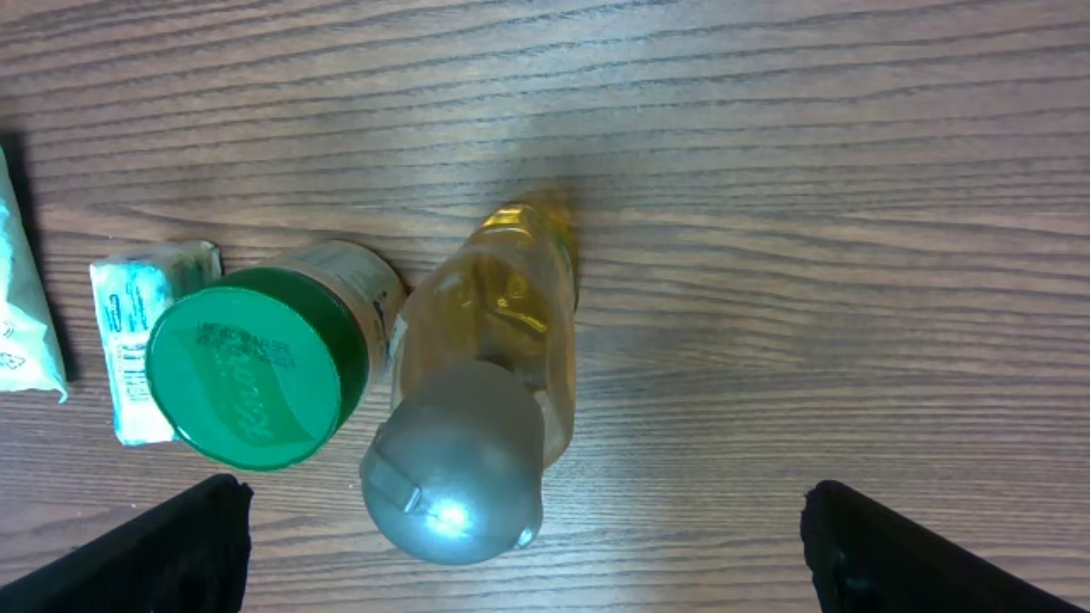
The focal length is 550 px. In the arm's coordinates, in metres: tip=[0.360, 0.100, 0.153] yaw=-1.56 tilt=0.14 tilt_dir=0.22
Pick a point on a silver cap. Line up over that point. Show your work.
Silver cap: at (453, 460)
Going straight down, the gripper lands at: (538, 506)
Error right in the image ≈ -0.013 m
Error up in the image ≈ 0.012 m
Image right, in the arm's axes = (cos(yaw), sin(yaw)) = (cos(-1.56), sin(-1.56)) = (0.011, -1.000)
Image up, in the arm's axes = (-sin(yaw), cos(yaw)) = (1.000, 0.011)
Move = error right × image right + error up × image up = -0.013 × (0.011, -1.000) + 0.012 × (1.000, 0.011) = (0.012, 0.013) m
New position = tip + move = (0.360, 0.100) + (0.012, 0.013) = (0.372, 0.113) m
Distance to move = √(0.012² + 0.013²) = 0.018 m
Lined up before the move (within 0.02 m)? 0.018 < 0.02, so yes
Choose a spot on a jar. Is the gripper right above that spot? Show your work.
Jar: at (256, 368)
Going straight down, the gripper lands at: (538, 506)
Error right in the image ≈ -0.093 m
Error up in the image ≈ -0.010 m (measured in the arm's xy plane; from this camera angle, the point appears above the landing spot)
Image right, in the arm's axes = (cos(yaw), sin(yaw)) = (cos(-1.56), sin(-1.56)) = (0.011, -1.000)
Image up, in the arm's axes = (-sin(yaw), cos(yaw)) = (1.000, 0.011)
Move = error right × image right + error up × image up = -0.093 × (0.011, -1.000) + (-0.010) × (1.000, 0.011) = (-0.011, 0.093) m
New position = tip + move = (0.360, 0.100) + (-0.011, 0.093) = (0.349, 0.193) m
Distance to move = √((-0.011)² + 0.093²) = 0.094 m
Lined up (within 0.02 m)? 0.094 ≥ 0.02, so no
